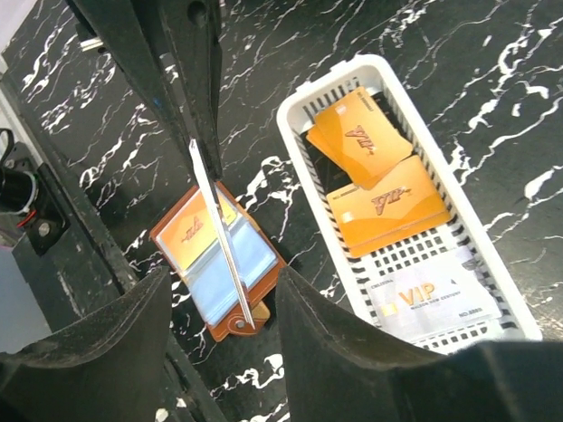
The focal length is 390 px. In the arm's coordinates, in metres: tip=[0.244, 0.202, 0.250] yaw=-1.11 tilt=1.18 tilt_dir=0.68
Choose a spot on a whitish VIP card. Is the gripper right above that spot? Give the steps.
Whitish VIP card: pixel (431, 299)
Spot straight below the gripper: (346, 299)
Gap right in the picture: about 0.069 m
Gap up in the picture: about -0.003 m
Picture right, in the arm's axes = (cos(yaw), sin(yaw)) = (cos(-1.11), sin(-1.11)) = (0.445, -0.896)
Picture up, in the arm's axes = (-sin(yaw), cos(yaw)) = (0.896, 0.445)
Move = gap right * picture right + gap up * picture up = 0.069 * (0.445, -0.896) + (-0.003) * (0.896, 0.445) = (0.028, -0.063) m
New position = tip + move = (0.244, 0.202) + (0.028, -0.063) = (0.272, 0.139) m
Length of the move = sqrt(0.028^2 + (-0.063)^2) = 0.069 m
Lined up (within 0.02 m)? 0.069 >= 0.02, so no
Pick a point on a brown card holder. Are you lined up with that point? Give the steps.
Brown card holder: pixel (233, 326)
Spot straight below the gripper: (346, 299)
Gap right in the picture: about -0.101 m
Gap up in the picture: about -0.022 m
Picture right, in the arm's axes = (cos(yaw), sin(yaw)) = (cos(-1.11), sin(-1.11)) = (0.445, -0.896)
Picture up, in the arm's axes = (-sin(yaw), cos(yaw)) = (0.896, 0.445)
Move = gap right * picture right + gap up * picture up = -0.101 * (0.445, -0.896) + (-0.022) * (0.896, 0.445) = (-0.065, 0.081) m
New position = tip + move = (0.244, 0.202) + (-0.065, 0.081) = (0.179, 0.283) m
Length of the move = sqrt((-0.065)^2 + 0.081^2) = 0.104 m
Lined up (within 0.02 m)? 0.104 >= 0.02, so no
